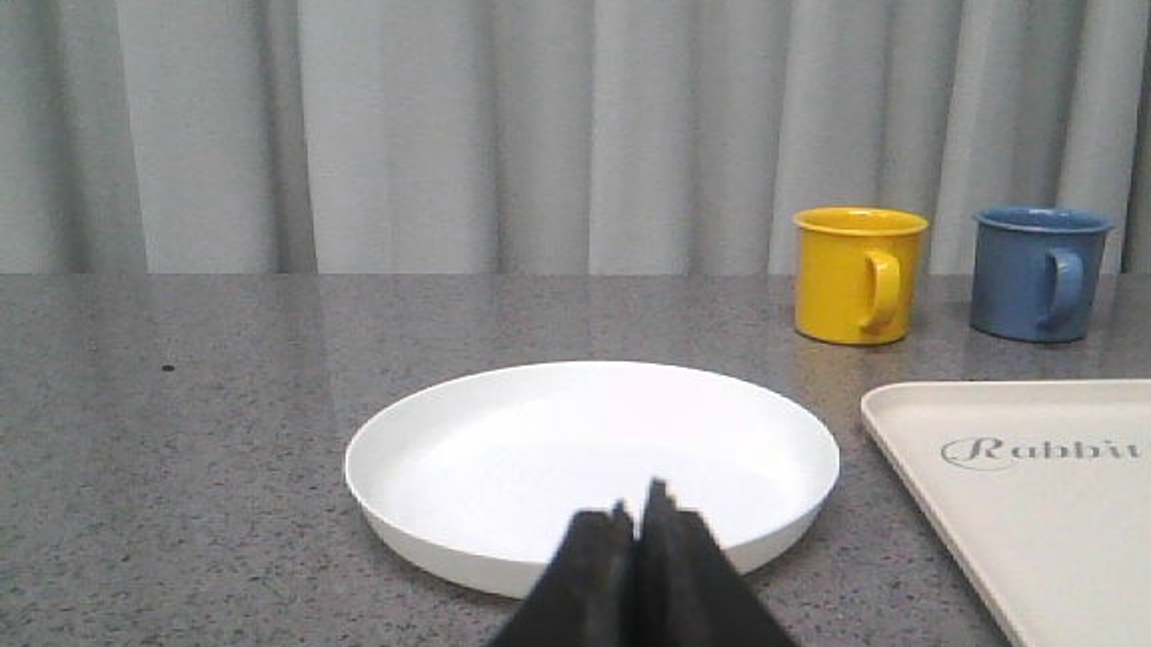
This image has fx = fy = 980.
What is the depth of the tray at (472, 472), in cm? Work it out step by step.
Physical size ~ 17.9 cm
Edges: (357, 500), (835, 445)
Apparent size = sqrt((835 - 357)**2 + (500 - 445)**2) = 481 px
Distance = focal length * physical size / apparent size = 980 * 17.9 / 481 = 36.5 cm
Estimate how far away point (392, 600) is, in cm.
31.1
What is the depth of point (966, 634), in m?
0.29
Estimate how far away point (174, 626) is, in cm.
29.7
